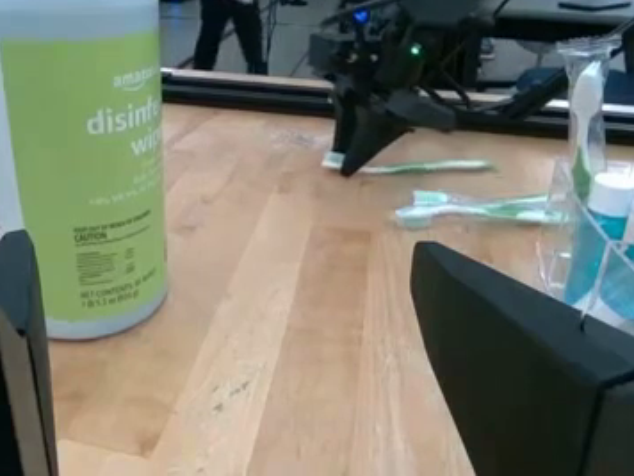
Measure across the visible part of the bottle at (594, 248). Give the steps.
Actual size ≈ 7.7 cm
Edge pixels: (583, 296), (613, 173)
Size in the image = √((613 − 583)² + (296 − 173)²) = 127 px
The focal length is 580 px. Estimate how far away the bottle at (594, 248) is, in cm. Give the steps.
Depth = focal length × actual size / size in the image = 580 × 7.7 / 127 = 35.2 cm
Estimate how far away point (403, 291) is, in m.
0.402
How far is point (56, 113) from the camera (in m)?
0.290
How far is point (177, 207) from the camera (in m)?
0.511
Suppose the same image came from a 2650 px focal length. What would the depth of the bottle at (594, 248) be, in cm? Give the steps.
Depth = focal length × actual size / size in the image = 2650 × 7.7 / 127 = 160.7 cm
